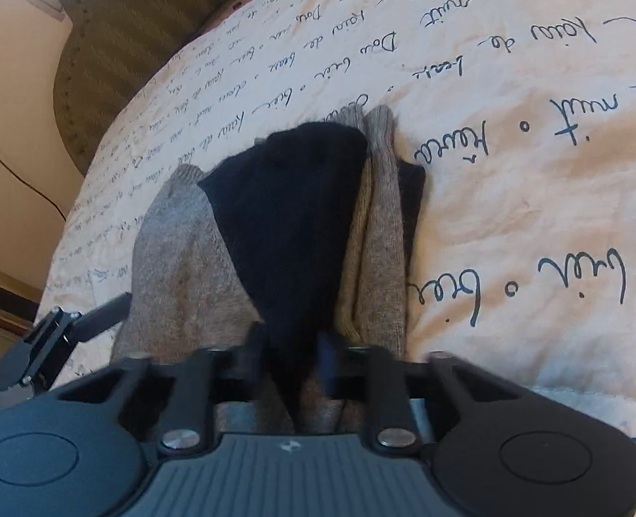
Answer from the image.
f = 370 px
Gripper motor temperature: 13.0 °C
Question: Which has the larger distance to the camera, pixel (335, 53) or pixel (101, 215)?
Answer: Pixel (101, 215).

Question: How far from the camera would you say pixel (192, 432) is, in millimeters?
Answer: Approx. 57 mm.

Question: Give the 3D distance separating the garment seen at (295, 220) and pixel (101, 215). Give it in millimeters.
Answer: Approx. 507 mm.

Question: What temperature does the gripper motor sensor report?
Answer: The gripper motor sensor reports 13.0 °C.

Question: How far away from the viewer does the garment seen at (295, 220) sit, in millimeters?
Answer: Approx. 166 mm.

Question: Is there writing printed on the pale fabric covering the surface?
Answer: Yes, the pale fabric has dark handwriting-style words printed on it.

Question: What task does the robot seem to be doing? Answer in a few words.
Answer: Picking up or folding clothing

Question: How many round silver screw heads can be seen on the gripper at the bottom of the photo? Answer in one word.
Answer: Two

